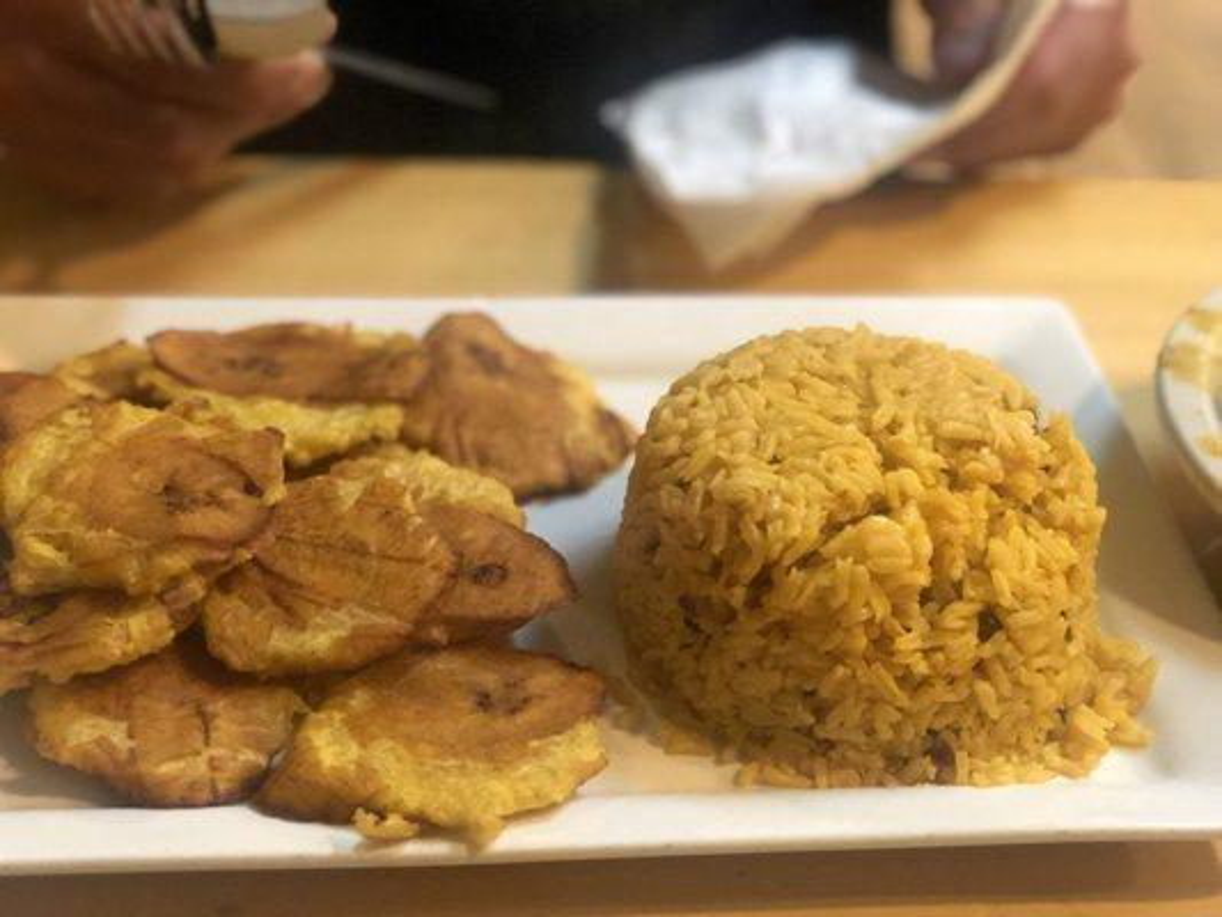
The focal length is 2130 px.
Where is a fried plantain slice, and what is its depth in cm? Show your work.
Position in the image: (445, 743)
Edge pixels: (267, 780), (597, 711)
Span in the image = √((597 − 267)² + (780 − 711)²) = 337 px
Real span ≈ 7.2 cm
Depth = focal length × real span ÷ span in the image = 2130 × 7.2 ÷ 337 = 45.5 cm
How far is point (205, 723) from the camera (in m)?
0.458
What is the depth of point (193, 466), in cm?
47.8
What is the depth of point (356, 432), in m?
0.518
